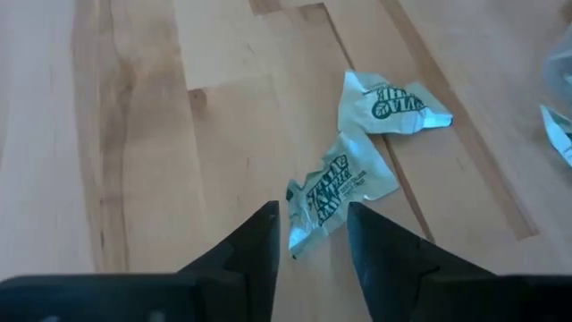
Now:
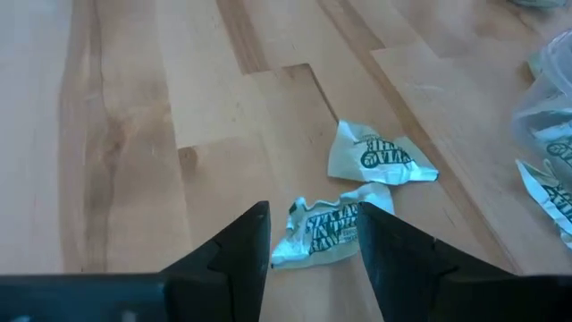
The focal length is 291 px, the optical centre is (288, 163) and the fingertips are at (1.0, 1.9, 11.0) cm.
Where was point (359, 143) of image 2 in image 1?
[369, 93]
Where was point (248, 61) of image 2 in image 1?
[260, 1]
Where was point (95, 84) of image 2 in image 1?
[105, 22]
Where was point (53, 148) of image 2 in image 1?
[68, 86]
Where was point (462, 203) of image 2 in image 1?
[476, 151]
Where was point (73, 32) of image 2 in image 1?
out of view
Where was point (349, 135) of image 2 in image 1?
[356, 86]
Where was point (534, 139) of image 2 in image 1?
[565, 84]
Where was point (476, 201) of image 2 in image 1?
[492, 149]
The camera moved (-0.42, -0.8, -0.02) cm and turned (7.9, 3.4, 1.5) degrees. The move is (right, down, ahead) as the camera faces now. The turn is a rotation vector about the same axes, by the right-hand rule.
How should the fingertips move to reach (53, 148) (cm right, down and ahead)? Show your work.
Same point in image 1: (68, 86)
Lens distortion: small
Without the rotation = (68, 86) rotated by (-7.9, -3.4, -1.5) degrees = (44, 131)
Shift in y = 131 - 148 = -17 px
Pixels from centre = 131 - 163 = -32 px
Depth = (focal length * move down - pixels from centre * move ahead) / shift = (291 * (-0.8) - (-32) * (-0.02)) / (-17) = (-232.8 - 0.64) / (-17) = -233.44 / (-17) = 13.7 cm
Right of the camera ~ -11.2 cm
Down from the camera ~ -0.8 cm
From the fingertips = (right, down, depth) - fingertips = (-11.2, -0.8, 13.7) - (1.0, 1.9, 11.0) = (-12.2, -2.7, 2.7) cm
Between the fingers? no
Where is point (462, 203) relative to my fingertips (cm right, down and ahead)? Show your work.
Same point in image 1: (476, 151)
Lens distortion: small
Without the rotation = (476, 151) rotated by (-7.9, -3.4, -1.5) degrees = (453, 186)
Shift in y = 186 - 203 = -17 px
Pixels from centre = 186 - 163 = 23 px
Depth = (focal length * move down - pixels from centre * move ahead) / shift = (291 * (-0.8) - 23 * (-0.02)) / (-17) = (-232.8 - (-0.46)) / (-17) = -232.34 / (-17) = 13.7 cm
Right of the camera = (x - centre x) * depth / focal length = (462 - 288) * 13.7 / 291 = 8.2 cm
Down from the camera = (y - centre y) * depth / focal length = (203 - 163) * 13.7 / 291 = 1.9 cm
From the fingertips = (right, down, depth) - fingertips = (8.2, 1.9, 13.7) - (1.0, 1.9, 11.0) = (7.2, 0.0, 2.7) cm
Between the fingers? no
